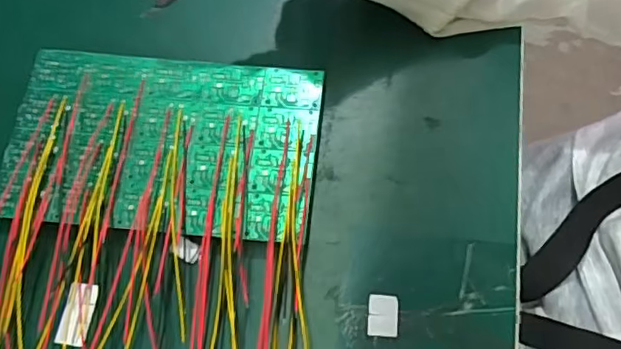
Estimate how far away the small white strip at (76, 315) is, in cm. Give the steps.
Opposite edges: (87, 283), (68, 346)
True size: about 3.4 cm
Size in pixels = sqrt((87 - 68)^2 + (346 - 283)^2) = 66 px
Focal length: about 550 px
Depth = focal length * true size / size in pixels = 550 * 3.4 / 66 = 28.3 cm
